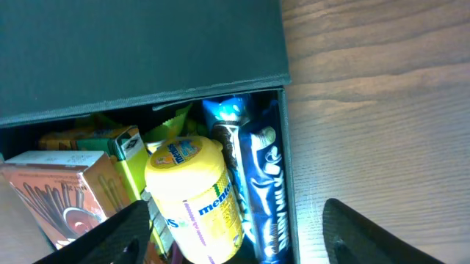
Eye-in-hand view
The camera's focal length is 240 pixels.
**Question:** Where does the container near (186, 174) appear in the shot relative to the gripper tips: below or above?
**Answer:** The container near (186, 174) appears above the gripper tips in the shot.

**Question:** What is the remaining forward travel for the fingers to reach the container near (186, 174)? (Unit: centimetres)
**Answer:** About 5.4 centimetres along the axis.

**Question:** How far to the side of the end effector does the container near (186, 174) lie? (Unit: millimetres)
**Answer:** My estimate is 29 millimetres to the left.

